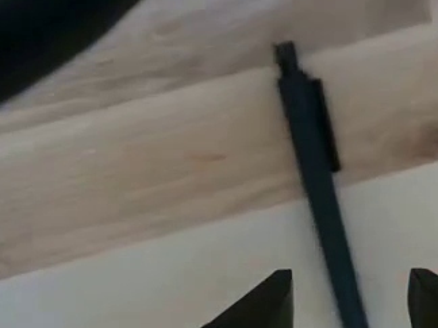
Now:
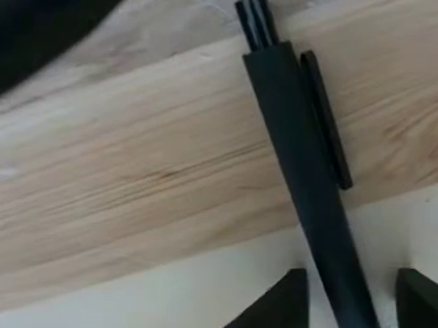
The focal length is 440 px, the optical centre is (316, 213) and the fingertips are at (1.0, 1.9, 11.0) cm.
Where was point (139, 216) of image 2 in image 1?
[188, 188]
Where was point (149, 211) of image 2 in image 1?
[196, 184]
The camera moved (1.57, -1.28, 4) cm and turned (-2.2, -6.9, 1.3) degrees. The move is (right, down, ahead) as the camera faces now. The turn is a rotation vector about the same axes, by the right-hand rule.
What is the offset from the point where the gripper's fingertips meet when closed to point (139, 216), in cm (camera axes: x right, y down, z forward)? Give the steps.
Same point in image 1: (188, 188)
Lens distortion: small
Without the rotation = (188, 188) rotated by (2.2, 6.9, -1.3) degrees = (243, 174)
Shift in x = 243 - 139 = 104 px
Pixels from centre = 243 - 316 = -73 px
Depth = (focal length · move right - pixels from centre · move ahead) / shift = (440 · 1.57 - (-73) · 4) / 104 = (690.8 - (-292)) / 104 = 982.8 / 104 = 9.4 cm
Right of the camera = (x - centre x) · depth / focal length = (139 - 316) · 9.4 / 440 = -3.8 cm
Down from the camera = (y - centre y) · depth / focal length = (216 - 213) · 9.4 / 440 = 0.1 cm
Offset = (right, down, depth) - fingertips = (-3.8, 0.1, 9.4) - (1.0, 1.9, 11.0) = (-4.8, -1.8, -1.6) cm
Between the fingers? no
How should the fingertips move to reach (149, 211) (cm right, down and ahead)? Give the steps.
Same point in image 1: (196, 184)
Lens distortion: small
Without the rotation = (196, 184) rotated by (2.2, 6.9, -1.3) degrees = (250, 170)
Shift in x = 250 - 149 = 101 px
Pixels from centre = 250 - 316 = -66 px
Depth = (focal length · move right - pixels from centre · move ahead) / shift = (440 · 1.57 - (-66) · 4) / 101 = (690.8 - (-264)) / 101 = 954.8 / 101 = 9.5 cm
Right of the camera = (x - centre x) · depth / focal length = (149 - 316) · 9.5 / 440 = -3.6 cm
Down from the camera = (y - centre y) · depth / focal length = (211 - 213) · 9.5 / 440 = 0.0 cm
Offset = (right, down, depth) - fingertips = (-3.6, 0.0, 9.5) - (1.0, 1.9, 11.0) = (-4.6, -1.9, -1.5) cm
Between the fingers? no
